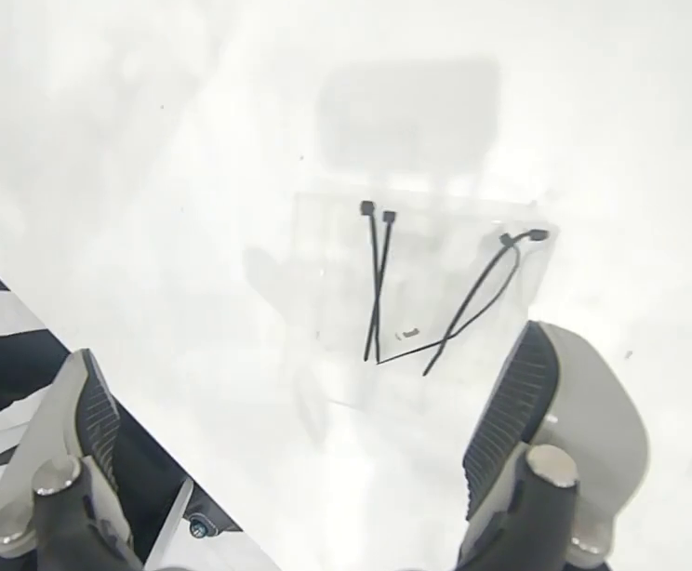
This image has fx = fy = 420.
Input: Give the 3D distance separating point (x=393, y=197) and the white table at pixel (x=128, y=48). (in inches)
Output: about 5.9 in
